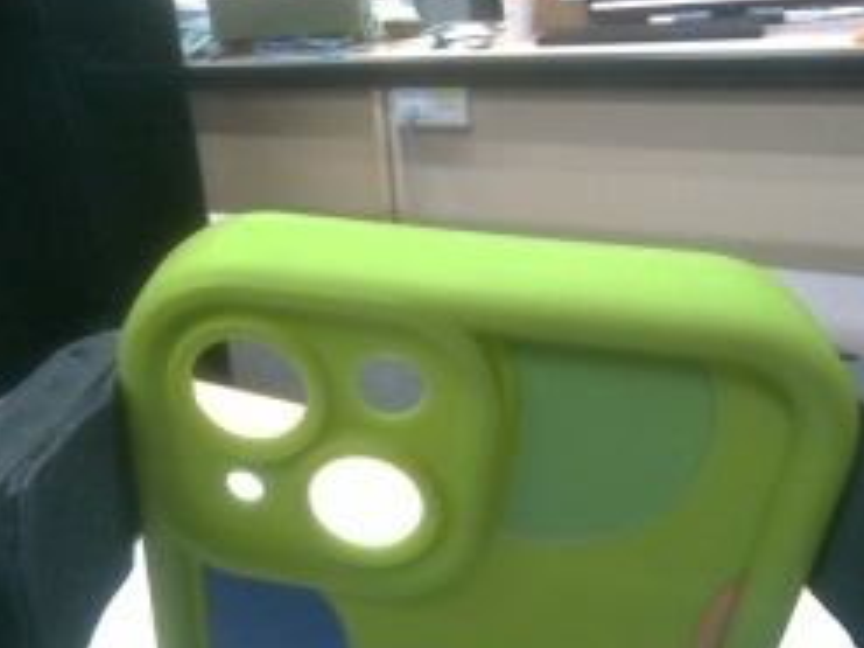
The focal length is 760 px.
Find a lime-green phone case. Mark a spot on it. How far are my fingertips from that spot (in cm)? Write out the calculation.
Where the fingertips would meet: at (438, 360), depth ≈ 11.2 cm
Lime-green phone case: at (498, 551), depth ≈ 8.6 cm
Forward = object depth − fingertip depth = 8.6 − 11.2 = -2.6 cm
Right of the fingertips ≈ 0.5 cm
Down from the fingertips ≈ 2.0 cm
Distance = √(forward² + right² + down²) = √((-2.6)² + 0.5² + 2.0²) = 3.3 cm
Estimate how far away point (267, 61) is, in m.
1.316
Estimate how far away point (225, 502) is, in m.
0.088
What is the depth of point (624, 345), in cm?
7.5
